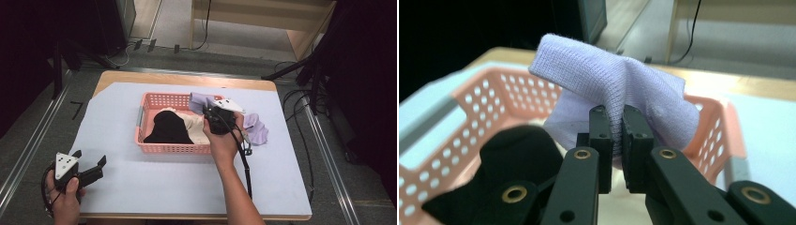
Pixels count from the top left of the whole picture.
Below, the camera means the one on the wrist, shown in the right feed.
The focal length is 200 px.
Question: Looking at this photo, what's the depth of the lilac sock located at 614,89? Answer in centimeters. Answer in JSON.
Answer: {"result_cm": 9.8}

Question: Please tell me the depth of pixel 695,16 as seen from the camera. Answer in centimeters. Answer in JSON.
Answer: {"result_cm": 119.9}

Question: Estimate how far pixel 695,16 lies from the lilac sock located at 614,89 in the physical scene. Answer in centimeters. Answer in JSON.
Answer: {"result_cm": 136.0}

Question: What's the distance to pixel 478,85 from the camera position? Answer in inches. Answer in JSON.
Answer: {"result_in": 10.2}

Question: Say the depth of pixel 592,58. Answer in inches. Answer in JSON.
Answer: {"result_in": 4.1}

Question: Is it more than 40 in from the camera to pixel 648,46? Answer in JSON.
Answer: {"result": true}

